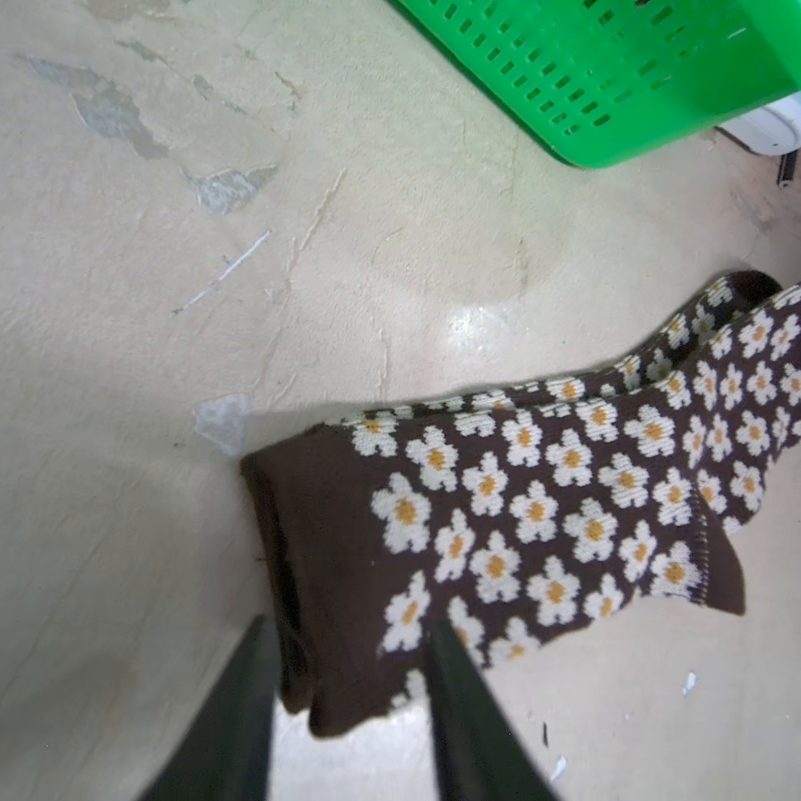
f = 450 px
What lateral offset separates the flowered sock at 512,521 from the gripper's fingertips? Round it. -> 2 inches to the right
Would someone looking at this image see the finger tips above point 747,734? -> Yes
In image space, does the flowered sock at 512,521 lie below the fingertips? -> No
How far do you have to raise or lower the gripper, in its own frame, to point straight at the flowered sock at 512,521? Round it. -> 1 inch down
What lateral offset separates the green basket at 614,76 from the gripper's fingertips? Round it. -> 3 inches to the right
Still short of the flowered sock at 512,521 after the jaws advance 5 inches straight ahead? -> No
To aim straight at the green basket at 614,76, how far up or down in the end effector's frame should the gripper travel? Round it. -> 4 inches up
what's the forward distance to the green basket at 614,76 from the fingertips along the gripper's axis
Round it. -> 5 inches
